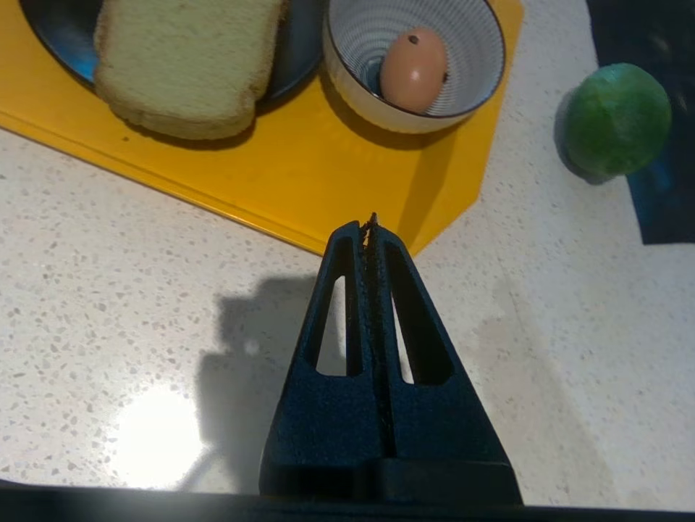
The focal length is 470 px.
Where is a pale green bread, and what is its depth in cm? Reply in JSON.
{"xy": [185, 61], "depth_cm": 25.3}
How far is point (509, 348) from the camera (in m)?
0.305
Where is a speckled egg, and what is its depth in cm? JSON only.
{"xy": [412, 69], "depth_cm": 27.8}
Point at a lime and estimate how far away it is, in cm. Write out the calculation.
Location: (617, 120)
Endpoints: (580, 84), (648, 164)
Size in the image = √((648 - 580)² + (164 - 84)²) = 105 px
Physical size ≈ 7.1 cm
Depth = focal length × physical size / size in the image = 470 × 7.1 / 105 = 31.8 cm
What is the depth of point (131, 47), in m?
0.248
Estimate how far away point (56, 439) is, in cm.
24.1
